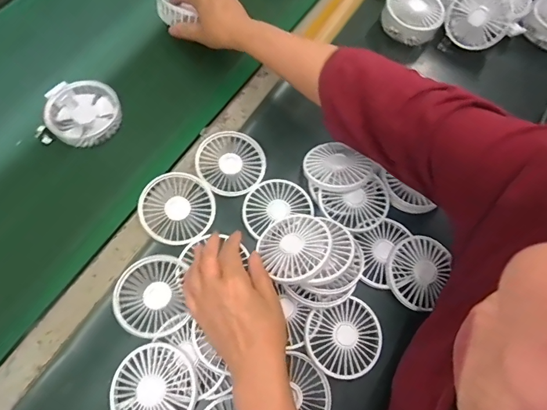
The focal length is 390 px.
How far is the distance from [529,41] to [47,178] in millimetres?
824

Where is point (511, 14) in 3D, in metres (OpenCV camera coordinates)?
(0.352, -0.281, 0.582)

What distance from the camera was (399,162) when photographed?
0.40 m

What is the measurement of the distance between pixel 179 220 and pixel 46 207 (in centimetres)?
33.5

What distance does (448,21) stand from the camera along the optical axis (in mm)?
589

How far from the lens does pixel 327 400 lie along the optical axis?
0.42m

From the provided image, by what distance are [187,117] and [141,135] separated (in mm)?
90

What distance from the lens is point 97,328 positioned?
0.43 meters

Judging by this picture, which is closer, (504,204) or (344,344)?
(504,204)

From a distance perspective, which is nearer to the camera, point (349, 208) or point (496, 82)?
point (349, 208)

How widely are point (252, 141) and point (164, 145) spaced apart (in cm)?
27.6

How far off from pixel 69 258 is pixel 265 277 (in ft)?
1.42

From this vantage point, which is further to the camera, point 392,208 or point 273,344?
point 392,208

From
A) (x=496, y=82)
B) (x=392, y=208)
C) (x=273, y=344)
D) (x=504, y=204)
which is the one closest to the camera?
(x=504, y=204)

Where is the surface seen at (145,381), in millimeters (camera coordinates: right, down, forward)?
(-128, 177, 393)

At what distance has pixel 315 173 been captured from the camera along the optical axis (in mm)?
501

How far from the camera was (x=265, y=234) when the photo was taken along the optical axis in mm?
465

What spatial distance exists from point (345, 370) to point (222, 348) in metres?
0.15

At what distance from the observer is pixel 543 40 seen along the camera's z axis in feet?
2.02

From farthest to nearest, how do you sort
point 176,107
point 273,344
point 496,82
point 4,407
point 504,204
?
point 176,107 > point 496,82 > point 4,407 > point 273,344 > point 504,204

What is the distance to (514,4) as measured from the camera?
58.8 cm

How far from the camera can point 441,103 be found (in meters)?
0.35

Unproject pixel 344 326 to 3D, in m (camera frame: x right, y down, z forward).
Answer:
(0.079, 0.135, 0.437)
